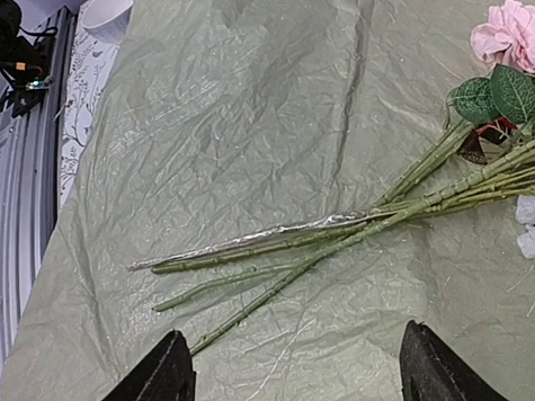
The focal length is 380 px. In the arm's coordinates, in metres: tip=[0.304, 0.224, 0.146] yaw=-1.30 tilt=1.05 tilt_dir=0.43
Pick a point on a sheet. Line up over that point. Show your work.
Sheet: at (292, 58)
Where the gripper would land: (359, 362)
Offset right in the picture ≈ -0.033 m
Offset up in the picture ≈ 0.242 m
Picture right, in the arm's axes = (cos(yaw), sin(yaw)) = (cos(-1.30), sin(-1.30)) = (0.267, -0.964)
Picture up, in the arm's axes = (-sin(yaw), cos(yaw)) = (0.964, 0.267)
Move = offset right · picture right + offset up · picture up = -0.033 · (0.267, -0.964) + 0.242 · (0.964, 0.267) = (0.224, 0.096) m
Target = tip + move = (0.304, 0.224) + (0.224, 0.096) = (0.528, 0.320) m
Length of the move = √(0.224² + 0.096²) = 0.244 m
Already lined up (within 0.02 m)? 0.244 ≥ 0.02, so no
